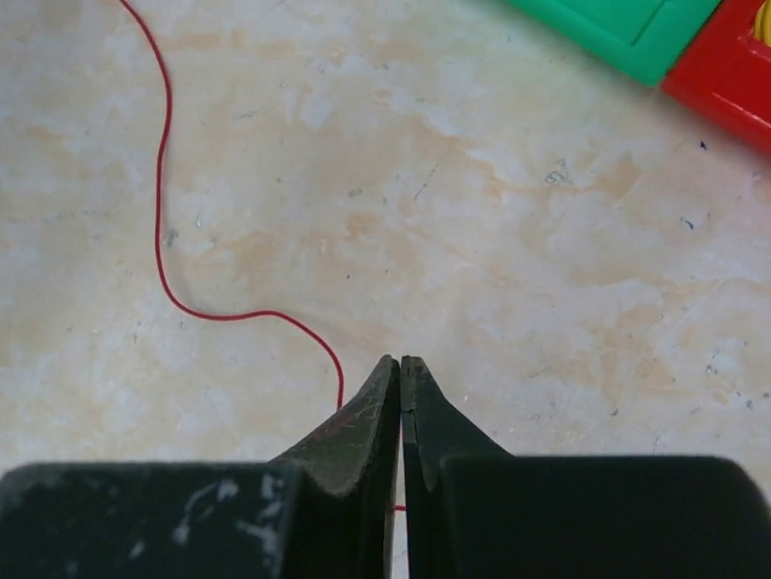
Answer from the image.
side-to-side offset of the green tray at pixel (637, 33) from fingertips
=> Right: 8.5 cm.
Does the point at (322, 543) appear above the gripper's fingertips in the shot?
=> Nope.
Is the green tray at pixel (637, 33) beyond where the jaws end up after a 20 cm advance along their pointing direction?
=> Nope.
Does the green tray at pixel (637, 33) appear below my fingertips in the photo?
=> Nope.
